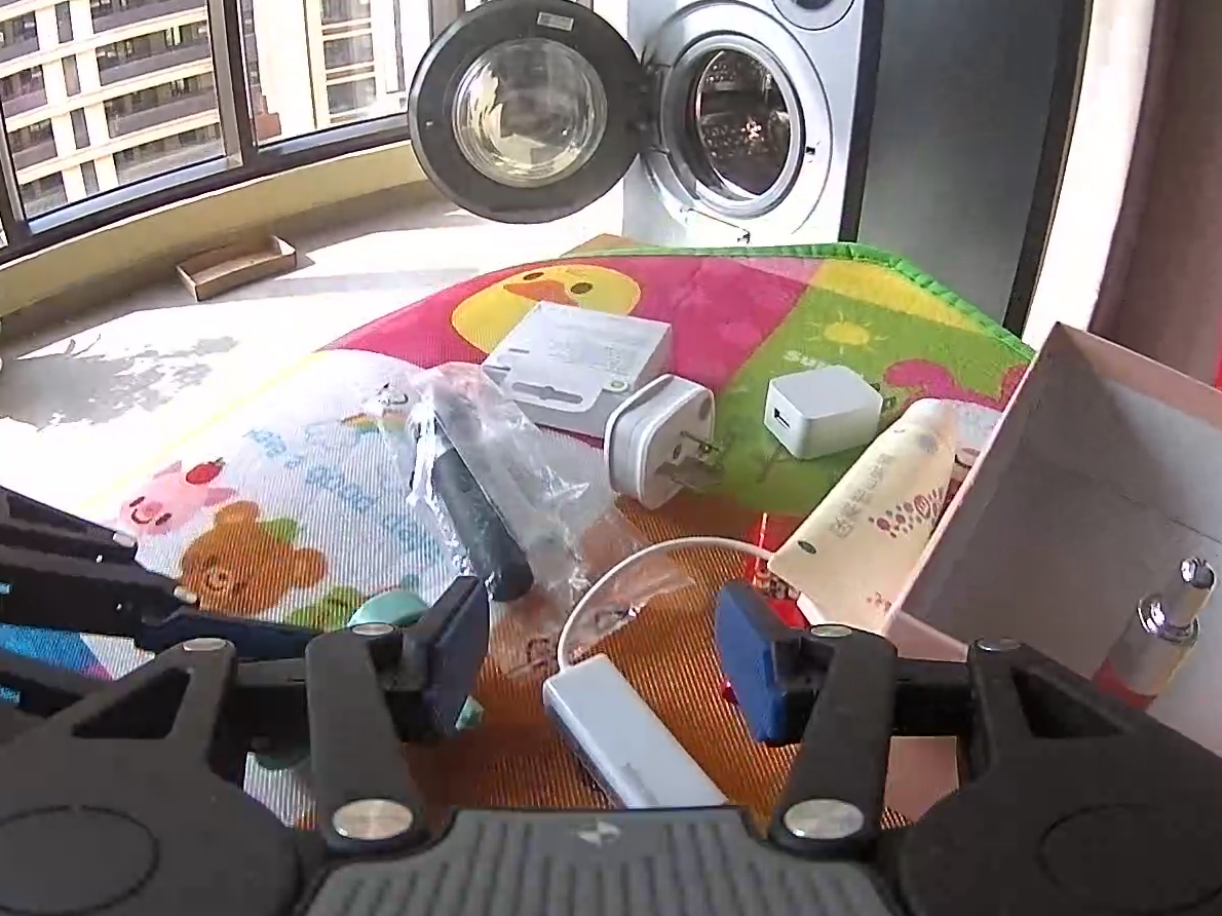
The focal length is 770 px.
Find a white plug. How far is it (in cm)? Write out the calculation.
Pixel: (657, 441)
Edges: (657, 508), (660, 377)
Size in pixels = sqrt((660 - 657)^2 + (508 - 377)^2) = 131 px
Real size: about 4.8 cm
Depth = focal length * real size / size in pixels = 770 * 4.8 / 131 = 28.2 cm
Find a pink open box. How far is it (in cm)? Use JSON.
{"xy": [1207, 502], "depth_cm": 25.1}
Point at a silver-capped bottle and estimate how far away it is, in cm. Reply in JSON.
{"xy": [1155, 631], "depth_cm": 15.5}
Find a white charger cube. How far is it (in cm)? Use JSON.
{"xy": [822, 410], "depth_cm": 30.6}
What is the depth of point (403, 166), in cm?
210.6
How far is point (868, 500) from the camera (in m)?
0.250
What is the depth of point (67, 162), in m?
1.604
